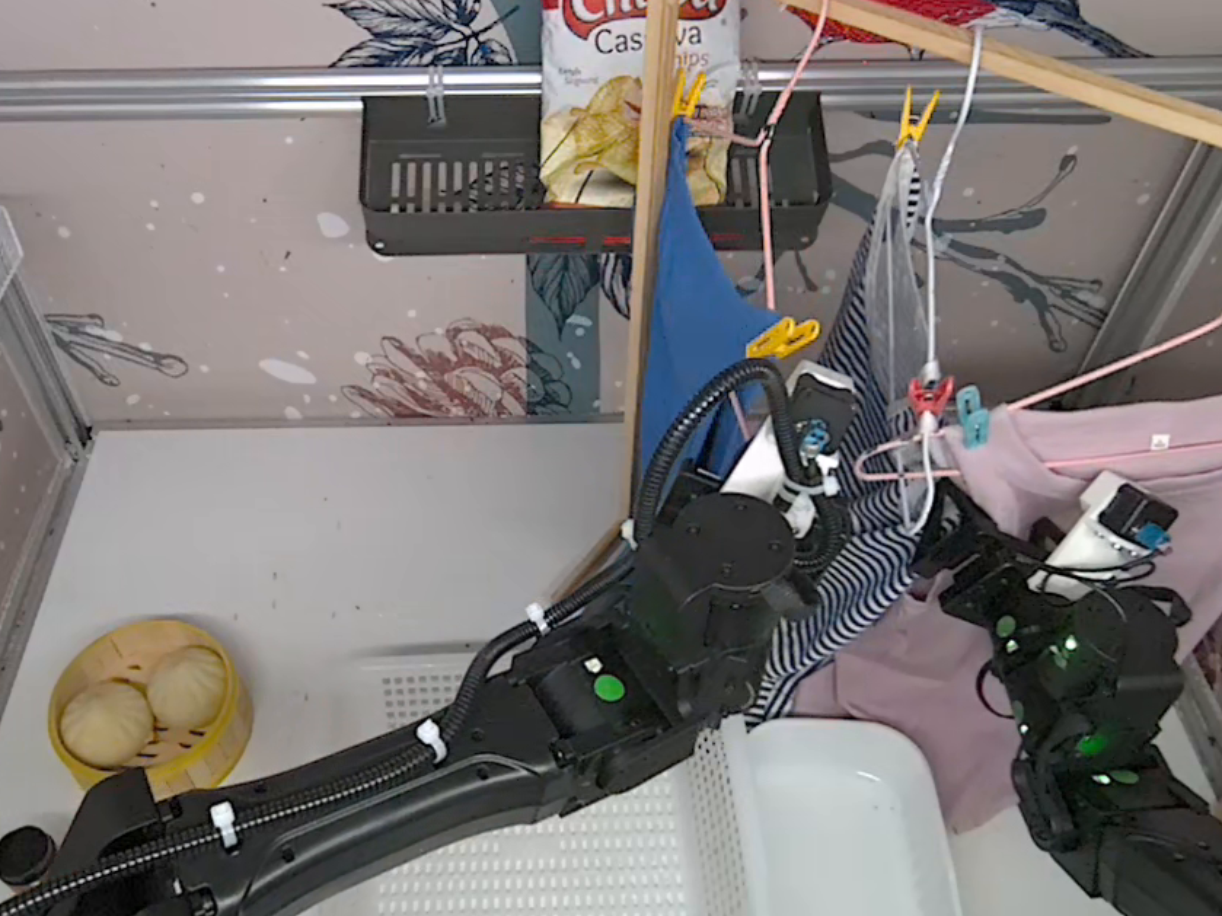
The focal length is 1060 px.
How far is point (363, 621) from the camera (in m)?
1.065
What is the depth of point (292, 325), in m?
1.184
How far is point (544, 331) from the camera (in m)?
1.207
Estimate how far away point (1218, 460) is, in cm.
70.6
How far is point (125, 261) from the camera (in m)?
1.126
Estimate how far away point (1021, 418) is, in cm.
66.7
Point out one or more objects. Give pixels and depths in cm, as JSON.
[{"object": "white plastic tray", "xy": [849, 903], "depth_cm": 87.9}]
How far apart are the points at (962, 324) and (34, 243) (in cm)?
101.5
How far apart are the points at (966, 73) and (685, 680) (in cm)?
38.3
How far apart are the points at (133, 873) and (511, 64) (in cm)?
80.0
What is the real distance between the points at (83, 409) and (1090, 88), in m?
1.085
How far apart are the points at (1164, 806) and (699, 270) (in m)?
0.450
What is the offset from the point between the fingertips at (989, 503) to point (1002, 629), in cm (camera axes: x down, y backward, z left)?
8.7, 9.0, 3.1
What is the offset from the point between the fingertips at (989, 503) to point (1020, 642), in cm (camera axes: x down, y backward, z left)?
9.4, 10.3, 2.5
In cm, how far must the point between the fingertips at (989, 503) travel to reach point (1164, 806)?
26.7
